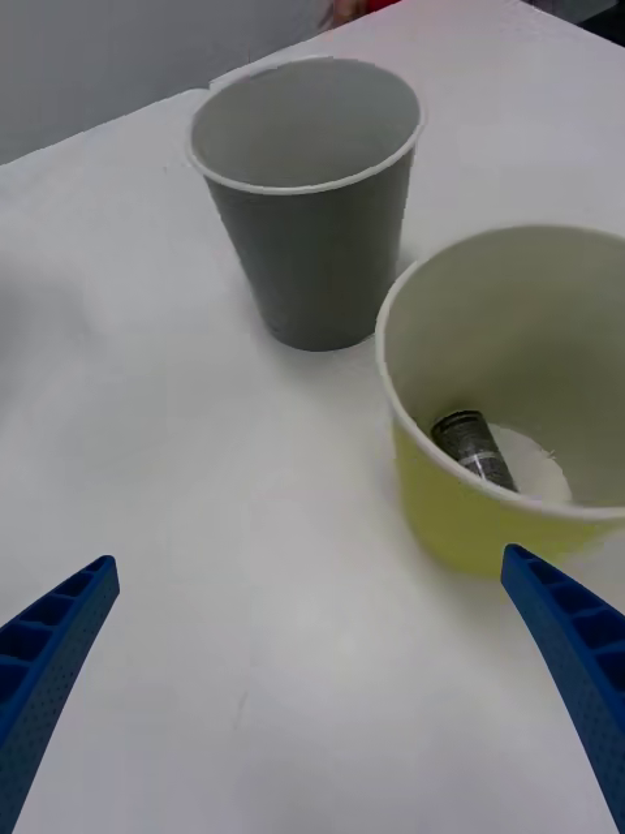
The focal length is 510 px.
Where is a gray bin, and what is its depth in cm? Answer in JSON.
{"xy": [314, 262], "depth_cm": 44.7}
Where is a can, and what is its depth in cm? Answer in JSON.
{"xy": [470, 446], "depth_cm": 44.0}
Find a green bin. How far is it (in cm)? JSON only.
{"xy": [456, 523], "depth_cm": 32.8}
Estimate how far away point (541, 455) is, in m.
0.479
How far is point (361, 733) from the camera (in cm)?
39.1
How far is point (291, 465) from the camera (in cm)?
51.8
